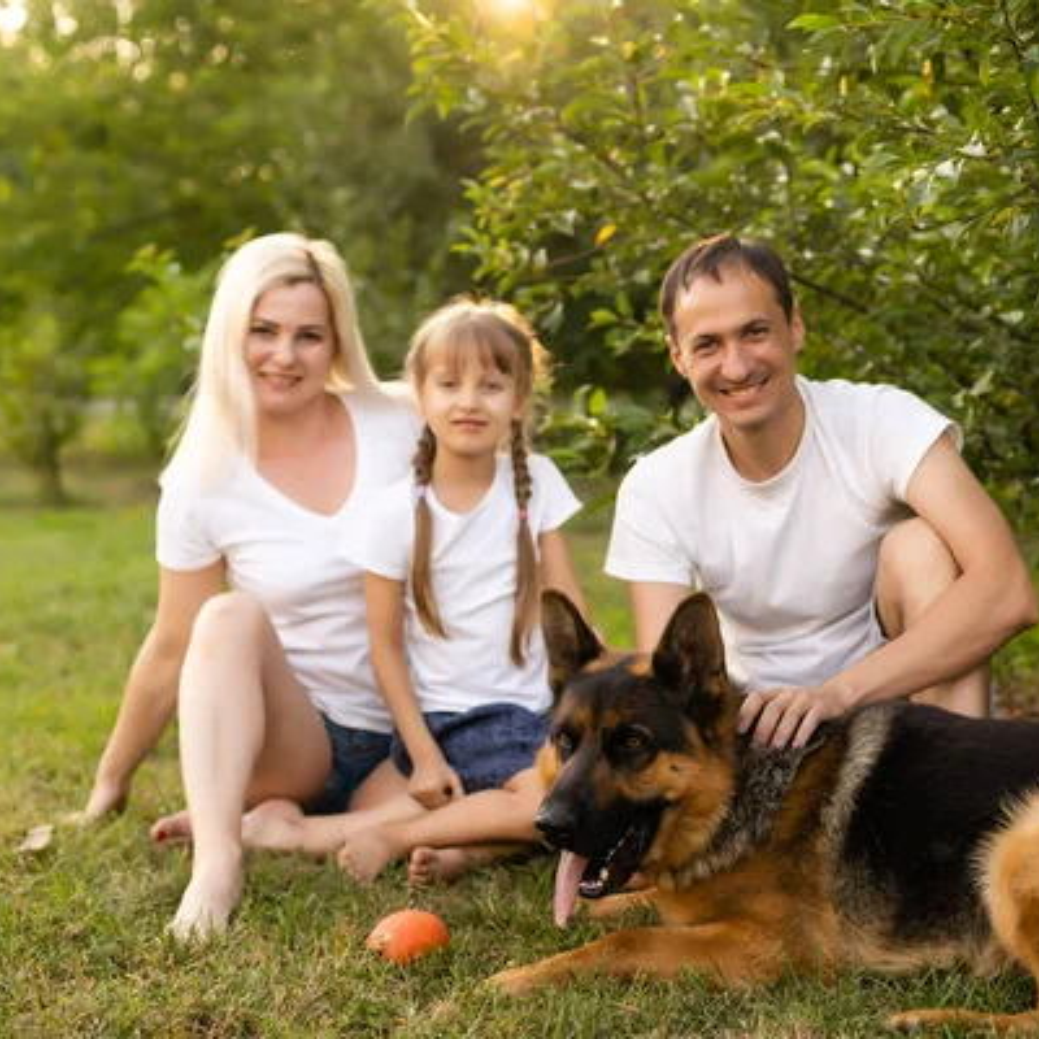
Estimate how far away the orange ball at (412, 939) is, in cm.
354.7
